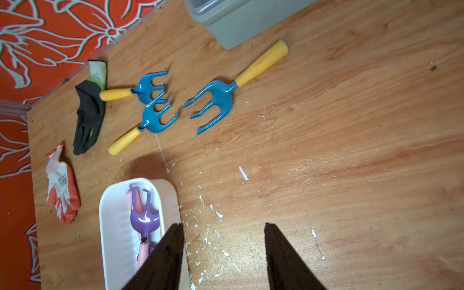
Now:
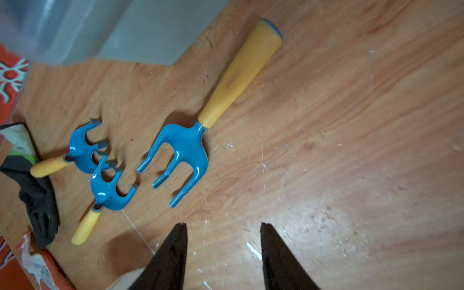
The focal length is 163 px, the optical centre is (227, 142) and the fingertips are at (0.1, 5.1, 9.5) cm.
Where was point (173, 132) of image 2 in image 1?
[216, 85]
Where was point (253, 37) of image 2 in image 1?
[275, 45]
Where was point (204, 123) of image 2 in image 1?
[238, 82]
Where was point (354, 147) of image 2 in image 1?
[313, 113]
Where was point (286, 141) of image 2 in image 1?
[279, 105]
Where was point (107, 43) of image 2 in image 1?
[217, 21]
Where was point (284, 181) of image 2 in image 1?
[272, 128]
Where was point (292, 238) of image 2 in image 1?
[269, 164]
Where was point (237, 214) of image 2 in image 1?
[239, 146]
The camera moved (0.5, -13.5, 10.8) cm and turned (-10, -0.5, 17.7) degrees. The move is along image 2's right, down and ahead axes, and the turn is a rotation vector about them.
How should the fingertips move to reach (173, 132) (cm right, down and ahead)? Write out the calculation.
Same point in image 1: (216, 85)
Lens distortion: small, but non-square pixels can throw off triangulation
Estimated depth ≈ 19.1 cm
Right of the camera = (x − centre x) × depth ÷ focal length = (173 − 227) × 19.1 ÷ 163 = -6.3 cm
Down from the camera = (y − centre y) × depth ÷ focal length = (132 − 142) × 19.1 ÷ 163 = -1.2 cm
Offset = (right, down, depth) − fingertips = (-6.3, -1.2, 19.1) − (0.1, 5.1, 9.5) = (-6.4, -6.3, 9.6) cm
Would closing now pinch that exact spot? no
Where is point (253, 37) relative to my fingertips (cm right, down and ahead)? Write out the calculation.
Same point in image 1: (275, 45)
Lens distortion: small, but non-square pixels can throw off triangulation
Estimated depth ≈ 13.5 cm
Right of the camera ≈ 2.2 cm
Down from the camera ≈ -8.1 cm
Offset = (right, down, depth) − fingertips = (2.2, -8.1, 13.5) − (0.1, 5.1, 9.5) = (2.1, -13.2, 4.0) cm
Would closing now pinch that exact spot? no
